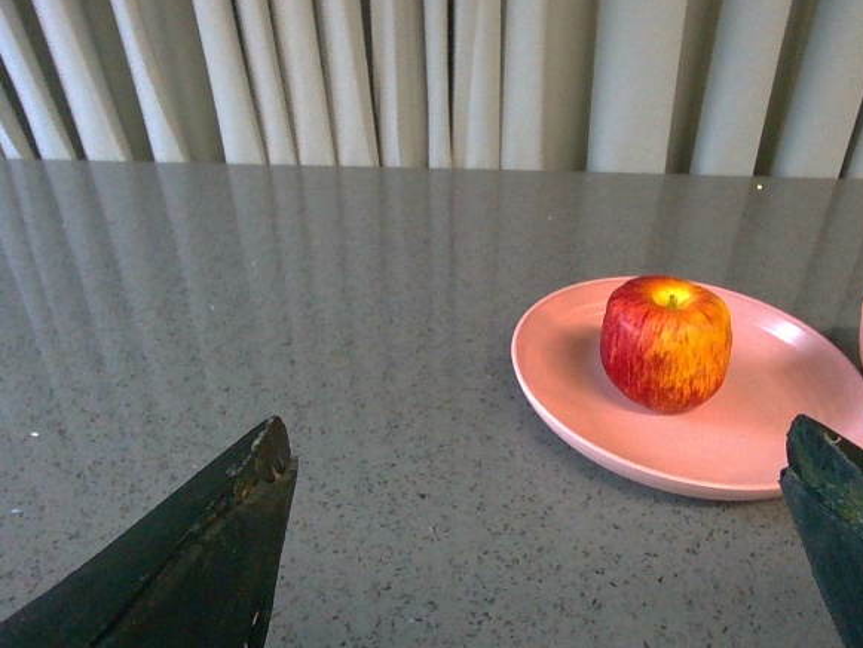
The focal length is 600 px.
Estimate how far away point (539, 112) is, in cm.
68.8
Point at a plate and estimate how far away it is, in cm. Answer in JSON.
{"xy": [743, 448], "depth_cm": 30.9}
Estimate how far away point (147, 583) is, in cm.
6.4
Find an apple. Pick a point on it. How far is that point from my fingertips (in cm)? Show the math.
Where the fingertips would meet: at (526, 425), depth ≈ 10.2 cm
Apple: at (666, 344), depth ≈ 29.6 cm
Ahead = object depth - fingertip depth = 29.6 - 10.2 = 19.4 cm
Right of the fingertips ≈ 8.7 cm
Down from the fingertips ≈ 0.1 cm
Straight-line distance = sqrt(ahead^2 + right^2 + down^2) = sqrt(19.4^2 + 8.7^2 + 0.1^2) = 21.3 cm
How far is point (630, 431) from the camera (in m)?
0.32
